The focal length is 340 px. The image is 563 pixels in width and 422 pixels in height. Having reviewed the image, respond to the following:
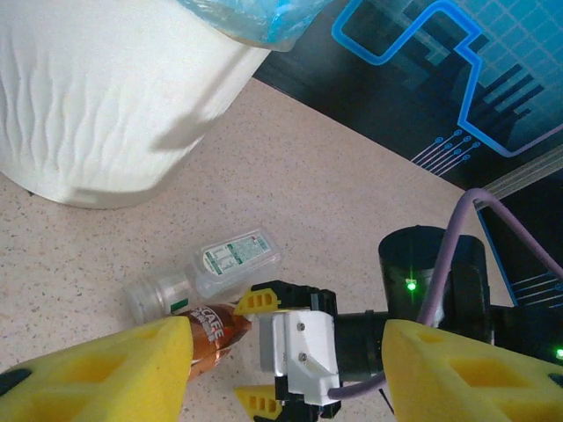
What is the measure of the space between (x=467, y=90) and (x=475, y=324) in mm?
626

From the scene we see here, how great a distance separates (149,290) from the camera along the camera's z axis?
0.331 metres

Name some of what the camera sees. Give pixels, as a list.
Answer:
- clear bottle [231,262]

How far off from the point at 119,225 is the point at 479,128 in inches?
30.83

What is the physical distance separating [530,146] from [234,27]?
90.3 centimetres

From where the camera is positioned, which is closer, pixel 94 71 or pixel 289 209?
pixel 94 71

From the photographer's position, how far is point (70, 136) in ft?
0.870

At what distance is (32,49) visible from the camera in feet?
0.674

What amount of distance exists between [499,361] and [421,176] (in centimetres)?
85.8

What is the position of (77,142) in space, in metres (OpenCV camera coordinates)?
(-0.163, -0.054, 0.271)

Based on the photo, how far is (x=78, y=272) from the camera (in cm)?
33.0

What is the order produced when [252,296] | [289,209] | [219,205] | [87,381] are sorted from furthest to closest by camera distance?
[289,209] → [219,205] → [252,296] → [87,381]

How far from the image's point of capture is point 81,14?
182 millimetres

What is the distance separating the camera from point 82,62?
0.208 m

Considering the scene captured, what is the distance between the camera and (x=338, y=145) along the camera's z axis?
0.710 metres

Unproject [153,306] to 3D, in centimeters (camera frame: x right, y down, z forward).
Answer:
(-12.0, 9.0, 32.1)

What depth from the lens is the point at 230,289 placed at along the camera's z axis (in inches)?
14.52

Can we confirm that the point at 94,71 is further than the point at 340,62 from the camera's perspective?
No
